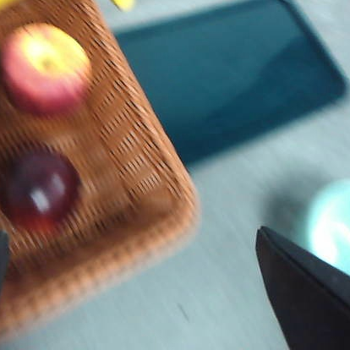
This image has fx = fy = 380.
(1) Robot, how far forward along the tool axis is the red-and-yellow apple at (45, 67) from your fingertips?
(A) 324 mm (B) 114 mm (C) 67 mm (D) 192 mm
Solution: D
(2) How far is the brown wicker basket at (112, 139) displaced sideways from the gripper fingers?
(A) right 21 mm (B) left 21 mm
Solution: B
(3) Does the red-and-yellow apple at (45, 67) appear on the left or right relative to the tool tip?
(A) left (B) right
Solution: A
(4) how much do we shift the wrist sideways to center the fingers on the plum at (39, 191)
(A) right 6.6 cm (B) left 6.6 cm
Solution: B
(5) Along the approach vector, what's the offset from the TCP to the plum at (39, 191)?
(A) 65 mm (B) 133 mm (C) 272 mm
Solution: B
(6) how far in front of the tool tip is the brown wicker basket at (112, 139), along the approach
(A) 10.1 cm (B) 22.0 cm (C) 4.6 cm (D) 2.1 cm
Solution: B
